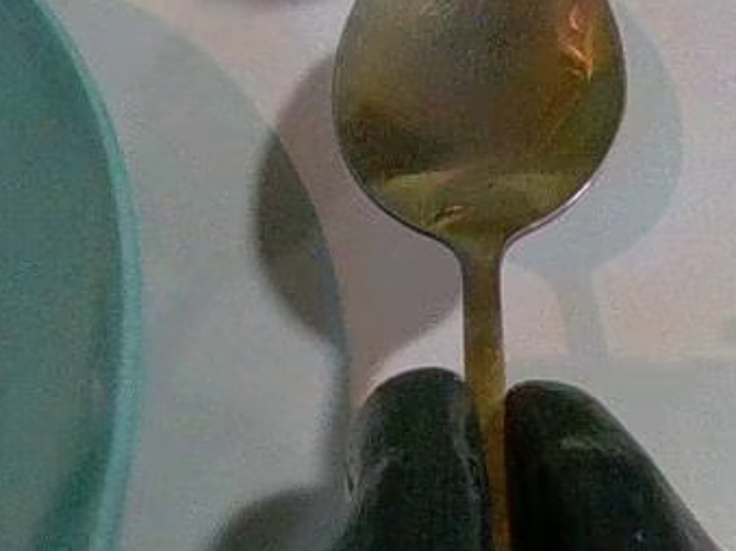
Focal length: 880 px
**Question:** Say the depth of the spoon at pixel (478,72). Use mm.
**Answer:** 121mm.

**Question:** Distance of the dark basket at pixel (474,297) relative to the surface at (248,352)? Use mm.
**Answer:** Not in view.

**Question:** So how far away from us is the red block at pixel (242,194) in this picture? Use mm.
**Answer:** Not visible.

